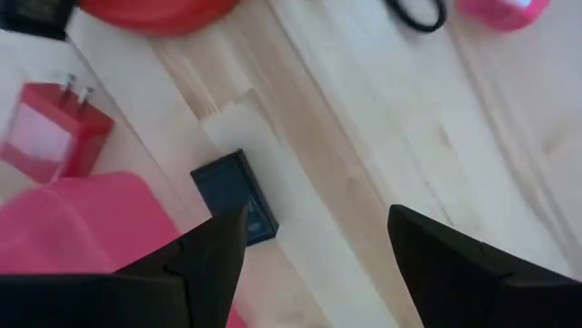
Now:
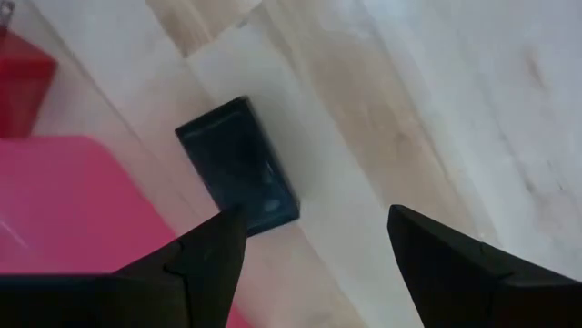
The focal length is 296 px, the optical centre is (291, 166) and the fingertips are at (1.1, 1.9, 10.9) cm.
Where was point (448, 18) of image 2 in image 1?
[380, 100]
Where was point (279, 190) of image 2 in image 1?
[260, 216]
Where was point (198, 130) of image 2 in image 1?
[207, 172]
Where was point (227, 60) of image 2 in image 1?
[228, 124]
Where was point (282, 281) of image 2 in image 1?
[264, 284]
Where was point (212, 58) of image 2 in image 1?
[218, 123]
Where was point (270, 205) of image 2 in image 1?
[253, 226]
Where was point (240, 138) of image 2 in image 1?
[236, 179]
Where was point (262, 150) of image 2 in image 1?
[249, 187]
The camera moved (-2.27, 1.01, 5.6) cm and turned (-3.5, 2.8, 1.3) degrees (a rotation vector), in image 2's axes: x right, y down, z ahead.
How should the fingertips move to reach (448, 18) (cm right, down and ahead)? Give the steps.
Same point in image 1: (380, 100)
Lens distortion: small
With the camera's turn undone = (380, 100) rotated by (3.5, -2.8, -1.3) degrees = (364, 80)
Parallax in x = 364 - 448 = -84 px
Pixels from centre = 364 - 291 = 73 px
Depth = (focal length * move right - pixels from centre * move ahead) / parallax = (296 * (-2.27) - 73 * 5.6) / (-84) = (-671.92 - 408.8) / (-84) = -1080.72 / (-84) = 12.9 cm
Right of the camera = (x - centre x) * depth / focal length = (448 - 291) * 12.9 / 296 = 6.8 cm
Down from the camera = (y - centre y) * depth / focal length = (18 - 166) * 12.9 / 296 = -6.5 cm
Offset = (right, down, depth) - fingertips = (6.8, -6.5, 12.9) - (1.1, 1.9, 10.9) = (5.7, -8.4, 2.0) cm
Would closing now pinch that exact spot? no
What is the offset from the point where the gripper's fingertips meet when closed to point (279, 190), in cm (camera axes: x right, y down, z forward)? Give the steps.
Same point in image 1: (260, 216)
Lens distortion: small
With the camera's turn undone = (260, 216) rotated by (3.5, -2.8, -1.3) degrees = (247, 199)
Parallax in x = 247 - 279 = -32 px
Pixels from centre = 247 - 291 = -44 px
Depth = (focal length * move right - pixels from centre * move ahead) / parallax = (296 * (-2.27) - (-44) * 5.6) / (-32) = (-671.92 - (-246.4)) / (-32) = -425.52 / (-32) = 13.3 cm
Right of the camera = (x - centre x) * depth / focal length = (279 - 291) * 13.3 / 296 = -0.5 cm
Down from the camera = (y - centre y) * depth / focal length = (190 - 166) * 13.3 / 296 = 1.1 cm
Offset = (right, down, depth) - fingertips = (-0.5, 1.1, 13.3) - (1.1, 1.9, 10.9) = (-1.6, -0.8, 2.4) cm
Would closing now pinch that exact spot? no
